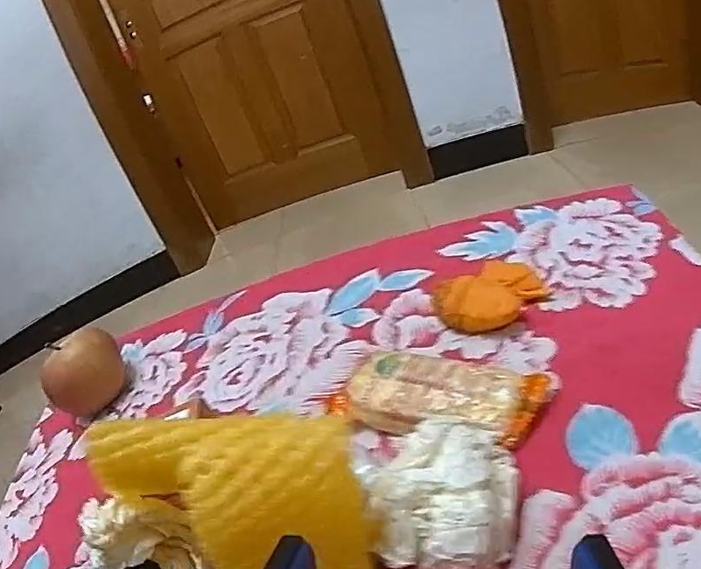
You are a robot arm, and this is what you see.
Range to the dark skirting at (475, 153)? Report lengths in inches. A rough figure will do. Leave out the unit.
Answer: 72
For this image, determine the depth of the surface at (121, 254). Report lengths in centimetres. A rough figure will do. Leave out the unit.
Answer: 194
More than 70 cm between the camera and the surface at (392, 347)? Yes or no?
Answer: No
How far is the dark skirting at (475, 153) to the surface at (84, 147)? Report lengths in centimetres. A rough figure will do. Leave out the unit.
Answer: 137
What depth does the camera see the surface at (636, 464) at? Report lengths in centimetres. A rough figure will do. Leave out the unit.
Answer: 20
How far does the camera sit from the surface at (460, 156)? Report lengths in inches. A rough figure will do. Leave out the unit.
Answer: 72
